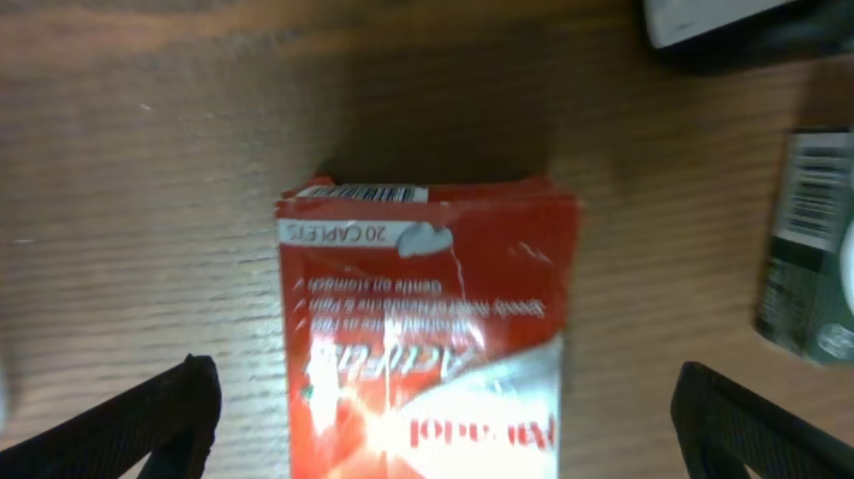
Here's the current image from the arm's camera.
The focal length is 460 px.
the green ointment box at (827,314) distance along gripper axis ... 2.9 cm
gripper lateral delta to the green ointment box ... right 10.1 cm
